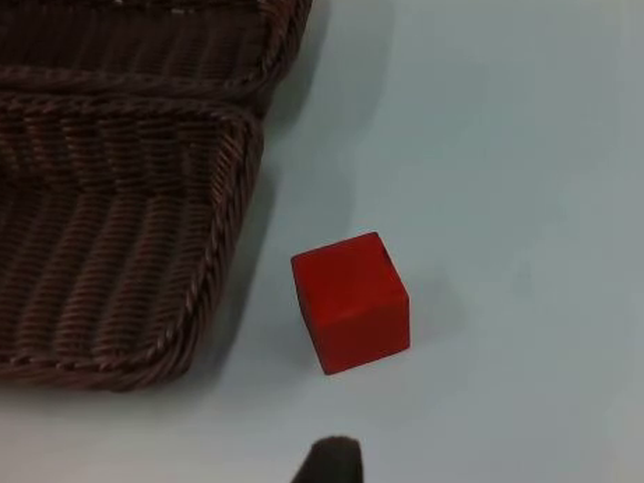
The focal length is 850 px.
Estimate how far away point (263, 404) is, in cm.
44.7
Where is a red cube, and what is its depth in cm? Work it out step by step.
Pixel: (352, 302)
Opposite edges: (335, 243), (373, 360)
Size in pixels = √((373 − 335)² + (360 − 243)²) = 123 px
Real size ≈ 6.6 cm
Depth = focal length × real size / size in pixels = 850 × 6.6 / 123 = 45.6 cm
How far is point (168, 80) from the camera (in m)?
0.519
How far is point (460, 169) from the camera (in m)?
0.555
